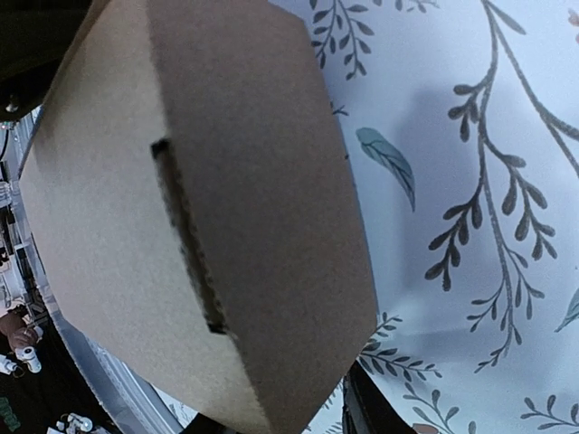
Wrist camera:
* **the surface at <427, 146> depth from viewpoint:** 7.0 centimeters
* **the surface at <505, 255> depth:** 6.4 centimeters
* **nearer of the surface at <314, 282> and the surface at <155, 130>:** the surface at <155, 130>
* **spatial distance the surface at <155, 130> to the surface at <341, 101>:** 5.3 centimeters
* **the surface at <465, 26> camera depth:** 5.5 centimeters
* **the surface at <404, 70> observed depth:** 6.7 centimeters
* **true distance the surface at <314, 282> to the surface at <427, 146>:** 4.2 centimeters
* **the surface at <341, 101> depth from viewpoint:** 7.9 centimeters
